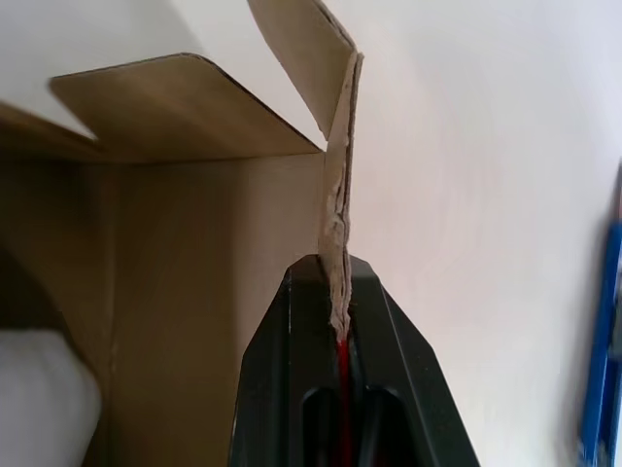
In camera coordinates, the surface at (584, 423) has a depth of 6.7 in.
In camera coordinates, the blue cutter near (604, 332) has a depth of 6.7 in.
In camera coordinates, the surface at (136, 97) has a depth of 3.9 in.
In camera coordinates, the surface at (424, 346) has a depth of 2.5 in.
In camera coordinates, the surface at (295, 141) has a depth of 4.6 in.
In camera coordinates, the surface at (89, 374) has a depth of 5.1 in.
